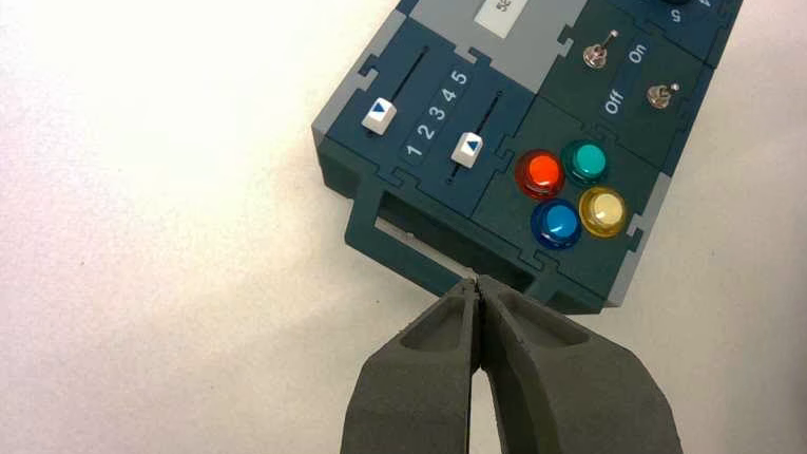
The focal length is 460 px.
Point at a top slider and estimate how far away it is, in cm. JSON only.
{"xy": [378, 115], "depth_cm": 26.6}
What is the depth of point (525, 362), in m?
0.084
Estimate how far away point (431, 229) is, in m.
0.294
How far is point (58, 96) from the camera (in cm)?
33.0
